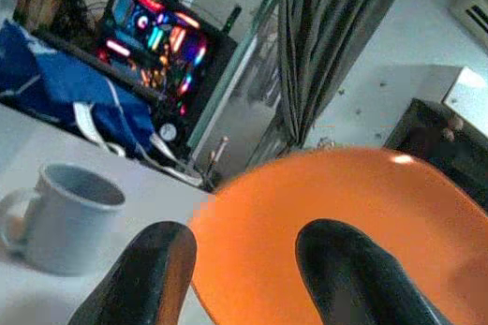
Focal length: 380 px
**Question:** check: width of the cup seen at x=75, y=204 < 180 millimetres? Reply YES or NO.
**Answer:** YES

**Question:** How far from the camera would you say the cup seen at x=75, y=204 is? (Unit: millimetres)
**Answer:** It's 331 millimetres away.

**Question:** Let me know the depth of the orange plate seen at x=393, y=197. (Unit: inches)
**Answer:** It's 12.0 inches away.

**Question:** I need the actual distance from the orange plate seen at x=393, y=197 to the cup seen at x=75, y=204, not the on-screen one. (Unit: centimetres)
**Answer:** I get 26.6 centimetres.

